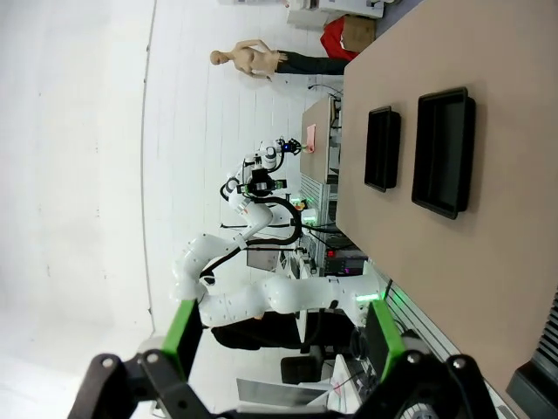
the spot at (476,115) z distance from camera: 37 centimetres
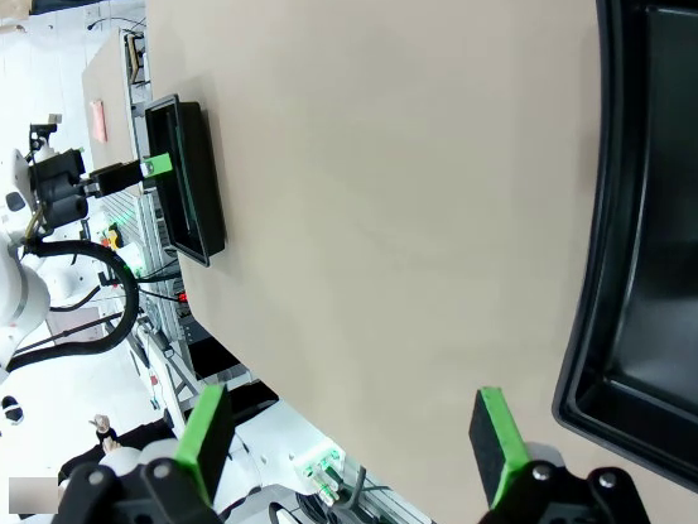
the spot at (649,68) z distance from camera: 13 centimetres
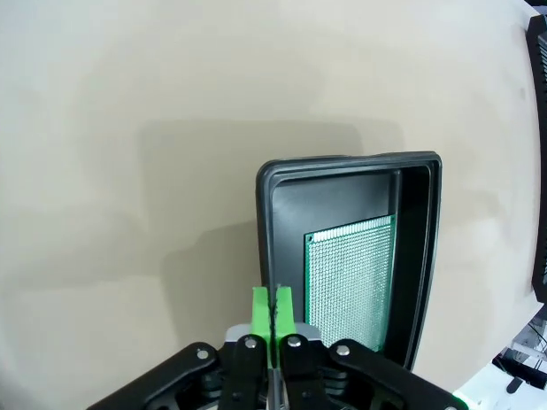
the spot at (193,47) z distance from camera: 17 centimetres
